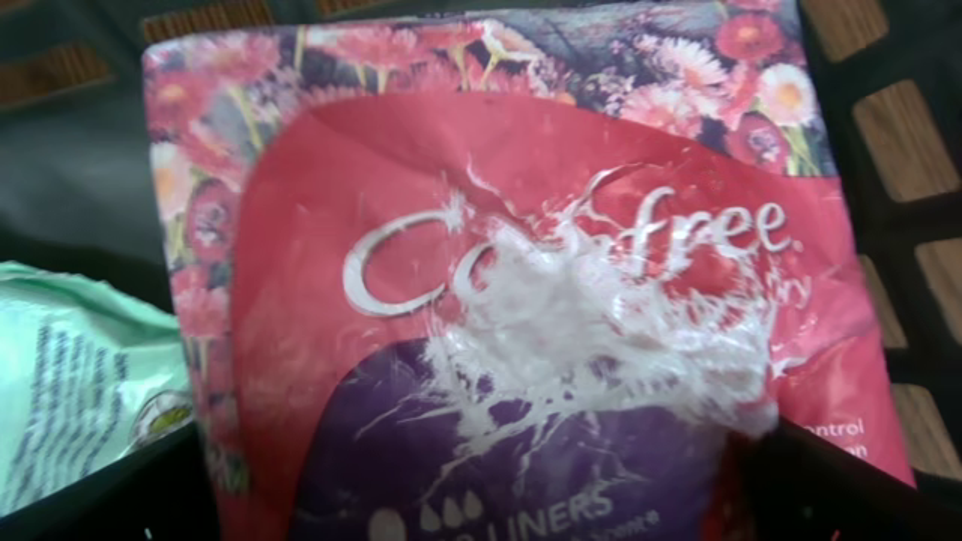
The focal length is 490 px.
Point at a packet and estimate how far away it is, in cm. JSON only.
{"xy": [516, 275], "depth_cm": 7.4}
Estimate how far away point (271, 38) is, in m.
0.076
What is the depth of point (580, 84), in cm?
8.3
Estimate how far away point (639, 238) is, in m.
0.076
